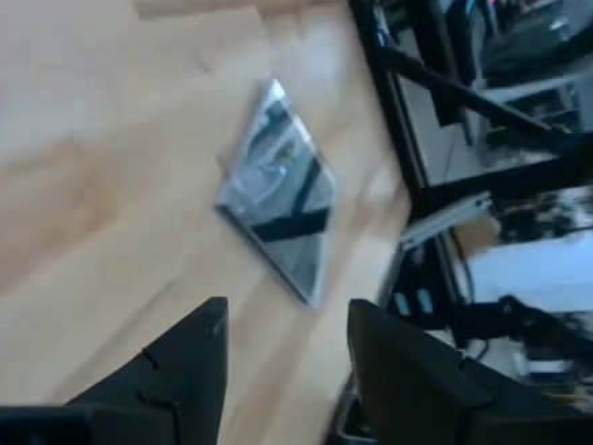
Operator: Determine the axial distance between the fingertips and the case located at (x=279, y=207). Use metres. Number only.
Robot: 0.275
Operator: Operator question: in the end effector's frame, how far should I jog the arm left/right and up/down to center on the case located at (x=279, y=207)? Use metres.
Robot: right: 0.013 / down: 0.048
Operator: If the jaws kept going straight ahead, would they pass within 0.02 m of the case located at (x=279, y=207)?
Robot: No
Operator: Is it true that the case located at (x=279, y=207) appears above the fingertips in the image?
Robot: Yes
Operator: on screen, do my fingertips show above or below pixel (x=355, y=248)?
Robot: Below
